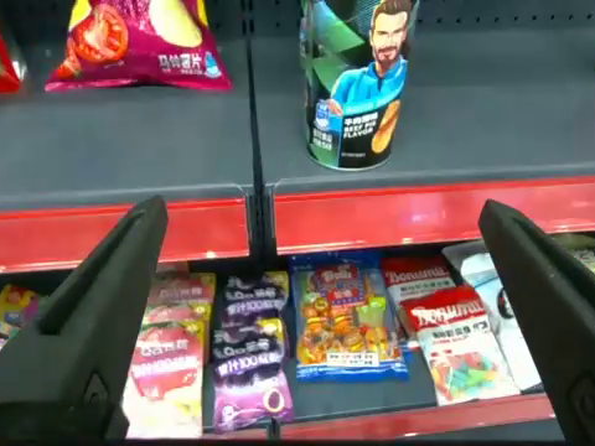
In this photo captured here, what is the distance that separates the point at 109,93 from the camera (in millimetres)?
378

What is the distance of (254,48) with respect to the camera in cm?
45.5

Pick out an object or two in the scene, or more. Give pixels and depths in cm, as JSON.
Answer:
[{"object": "green-black can", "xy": [357, 81], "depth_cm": 24.1}]

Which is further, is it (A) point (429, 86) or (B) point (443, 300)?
(B) point (443, 300)

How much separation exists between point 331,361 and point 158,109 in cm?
41.2

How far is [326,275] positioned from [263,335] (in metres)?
0.145

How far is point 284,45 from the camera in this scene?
463 millimetres

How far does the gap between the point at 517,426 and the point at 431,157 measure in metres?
0.558

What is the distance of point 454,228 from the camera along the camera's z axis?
282 mm

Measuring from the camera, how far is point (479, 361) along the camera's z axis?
59.8 cm

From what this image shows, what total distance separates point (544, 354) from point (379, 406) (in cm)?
52.8

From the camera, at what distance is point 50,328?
79 millimetres

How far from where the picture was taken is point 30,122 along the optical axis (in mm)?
337

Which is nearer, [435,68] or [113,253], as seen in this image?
[113,253]

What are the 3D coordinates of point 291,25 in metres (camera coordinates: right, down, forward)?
(-0.005, -0.230, 0.476)

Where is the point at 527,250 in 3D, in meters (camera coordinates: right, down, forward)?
(0.058, 0.007, 0.101)

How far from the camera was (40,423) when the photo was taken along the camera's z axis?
60mm

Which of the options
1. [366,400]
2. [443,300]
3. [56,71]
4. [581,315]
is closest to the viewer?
[581,315]
